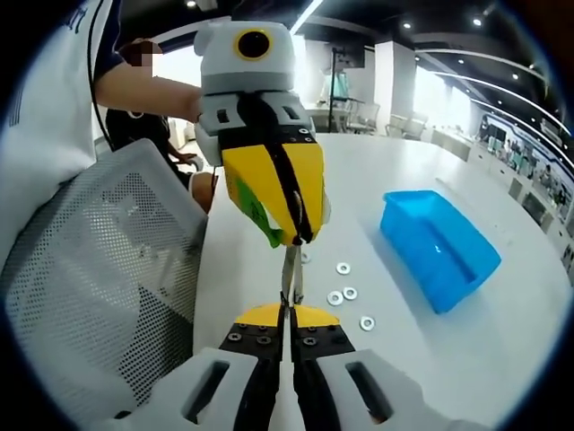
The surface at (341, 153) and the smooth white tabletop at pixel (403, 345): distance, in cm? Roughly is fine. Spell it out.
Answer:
Fifty-one centimetres
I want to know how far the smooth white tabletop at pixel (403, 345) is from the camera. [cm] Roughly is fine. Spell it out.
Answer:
Twelve centimetres
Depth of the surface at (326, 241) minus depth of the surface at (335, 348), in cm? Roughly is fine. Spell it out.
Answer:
Seventeen centimetres
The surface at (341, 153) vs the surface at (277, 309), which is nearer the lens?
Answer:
The surface at (277, 309)
